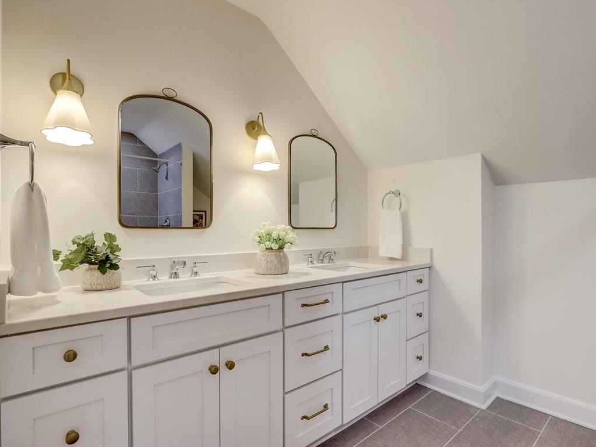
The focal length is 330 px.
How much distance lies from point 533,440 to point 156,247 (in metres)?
2.30

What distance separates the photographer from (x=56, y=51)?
4.87 ft

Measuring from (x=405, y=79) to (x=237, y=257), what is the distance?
1.51 metres

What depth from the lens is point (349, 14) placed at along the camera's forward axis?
186 centimetres

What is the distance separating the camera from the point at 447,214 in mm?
2277

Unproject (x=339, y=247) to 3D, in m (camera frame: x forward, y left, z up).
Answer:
(2.60, -0.33, -0.19)

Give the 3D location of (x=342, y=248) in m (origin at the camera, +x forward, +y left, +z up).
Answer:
(2.62, -0.36, -0.20)

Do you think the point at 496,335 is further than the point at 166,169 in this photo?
Yes

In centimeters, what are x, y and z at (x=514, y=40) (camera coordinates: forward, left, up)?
(157, -107, 90)

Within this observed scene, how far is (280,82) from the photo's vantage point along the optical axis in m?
2.30

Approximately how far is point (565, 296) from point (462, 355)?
2.43 feet

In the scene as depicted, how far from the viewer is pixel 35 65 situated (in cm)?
144

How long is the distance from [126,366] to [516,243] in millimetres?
2365

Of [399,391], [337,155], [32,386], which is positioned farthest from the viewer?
[337,155]

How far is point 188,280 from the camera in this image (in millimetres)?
1718

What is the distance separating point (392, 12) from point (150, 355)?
198 centimetres

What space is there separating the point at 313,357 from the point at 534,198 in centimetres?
179

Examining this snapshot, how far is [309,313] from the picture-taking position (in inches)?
63.5

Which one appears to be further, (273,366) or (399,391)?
(399,391)

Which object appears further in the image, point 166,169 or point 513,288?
point 513,288

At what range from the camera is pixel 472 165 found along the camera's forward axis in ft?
7.08

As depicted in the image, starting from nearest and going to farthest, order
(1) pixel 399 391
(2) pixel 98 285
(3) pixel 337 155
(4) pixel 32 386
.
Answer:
(4) pixel 32 386 < (2) pixel 98 285 < (1) pixel 399 391 < (3) pixel 337 155

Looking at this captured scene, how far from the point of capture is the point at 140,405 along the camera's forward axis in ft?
3.75
